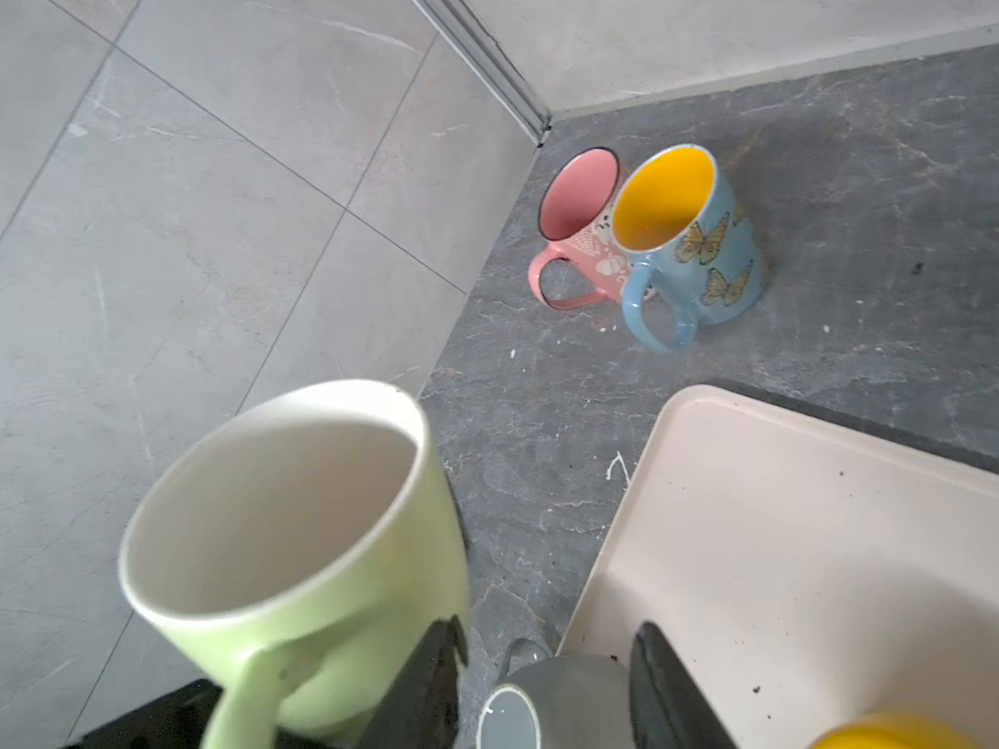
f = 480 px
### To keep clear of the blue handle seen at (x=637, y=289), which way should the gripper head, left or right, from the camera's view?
left

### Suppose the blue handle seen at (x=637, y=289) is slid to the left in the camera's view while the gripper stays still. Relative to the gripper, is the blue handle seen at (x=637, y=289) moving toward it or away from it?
toward it

